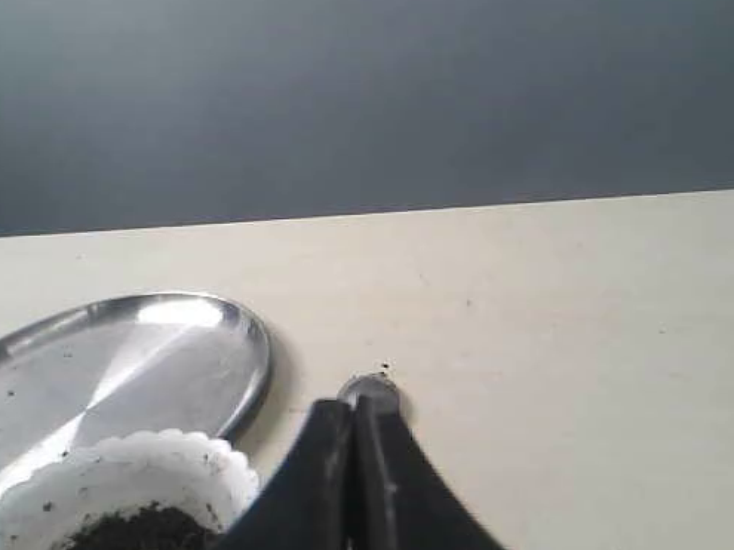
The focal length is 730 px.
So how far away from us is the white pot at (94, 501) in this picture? roughly 31.2 centimeters
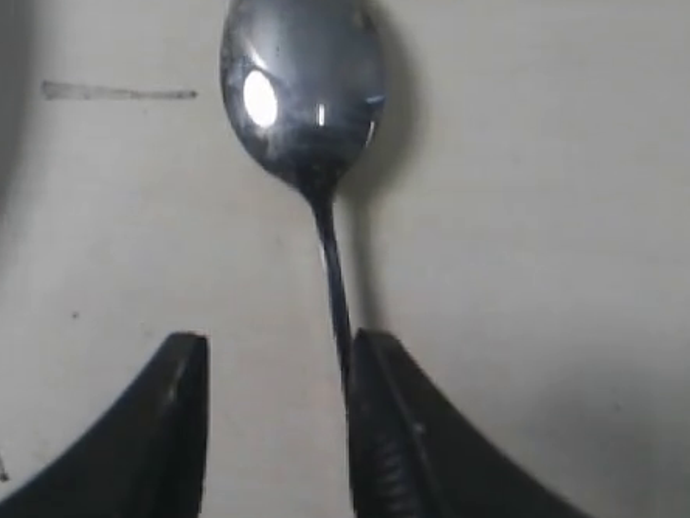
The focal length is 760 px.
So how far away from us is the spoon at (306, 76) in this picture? roughly 16.3 centimeters
